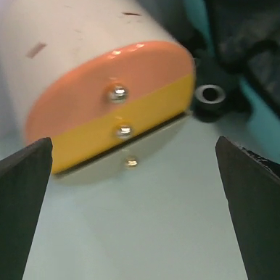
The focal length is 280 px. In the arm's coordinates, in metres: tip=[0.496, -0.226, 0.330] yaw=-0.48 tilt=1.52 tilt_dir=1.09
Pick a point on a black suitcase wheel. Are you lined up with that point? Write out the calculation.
Black suitcase wheel: pixel (209, 95)
Going straight down, the gripper lands at: (151, 251)
Gap right in the picture: about 0.113 m
Gap up in the picture: about 0.238 m
Picture right, in the arm's axes = (cos(yaw), sin(yaw)) = (cos(-0.48), sin(-0.48)) = (0.887, -0.462)
Picture up, in the arm's axes = (-sin(yaw), cos(yaw)) = (0.462, 0.887)
Move = gap right * picture right + gap up * picture up = 0.113 * (0.887, -0.462) + 0.238 * (0.462, 0.887) = (0.210, 0.159) m
Target = tip + move = (0.496, -0.226) + (0.210, 0.159) = (0.706, -0.067) m
Distance to move = sqrt(0.210^2 + 0.159^2) = 0.263 m
Lined up (within 0.02 m)? 0.263 >= 0.02, so no
